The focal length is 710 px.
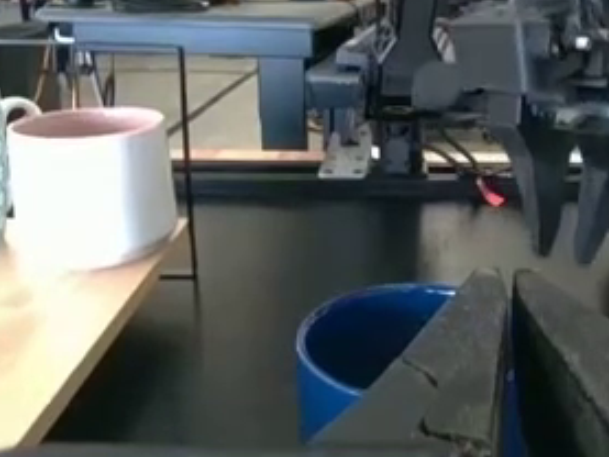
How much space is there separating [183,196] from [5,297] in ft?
0.984

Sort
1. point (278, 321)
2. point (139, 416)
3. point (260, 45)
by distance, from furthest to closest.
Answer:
point (260, 45) → point (278, 321) → point (139, 416)

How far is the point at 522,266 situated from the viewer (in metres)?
0.585

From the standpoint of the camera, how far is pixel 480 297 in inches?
3.57

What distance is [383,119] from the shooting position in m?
0.744

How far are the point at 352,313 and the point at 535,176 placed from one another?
0.378ft

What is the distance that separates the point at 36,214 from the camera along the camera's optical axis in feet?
1.605

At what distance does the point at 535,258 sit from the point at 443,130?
0.304m

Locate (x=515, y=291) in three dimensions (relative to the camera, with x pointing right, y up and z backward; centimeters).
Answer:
(2.8, -0.9, -9.4)

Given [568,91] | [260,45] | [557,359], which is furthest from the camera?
[260,45]

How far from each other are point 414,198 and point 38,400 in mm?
466

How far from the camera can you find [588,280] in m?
0.553

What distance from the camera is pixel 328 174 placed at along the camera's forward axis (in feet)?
2.558

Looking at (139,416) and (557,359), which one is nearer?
(557,359)

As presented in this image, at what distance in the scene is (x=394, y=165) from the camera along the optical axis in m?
0.761

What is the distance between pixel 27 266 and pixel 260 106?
704 mm

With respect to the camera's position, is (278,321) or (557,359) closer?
(557,359)

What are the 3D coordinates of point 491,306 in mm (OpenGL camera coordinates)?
(23, -10, -87)

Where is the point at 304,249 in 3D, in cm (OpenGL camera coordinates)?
(0.3, -1.8, -64.7)

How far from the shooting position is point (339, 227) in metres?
0.692

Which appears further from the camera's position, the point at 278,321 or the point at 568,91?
the point at 278,321

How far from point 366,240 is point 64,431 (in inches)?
11.98

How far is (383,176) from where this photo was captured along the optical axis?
76.1cm
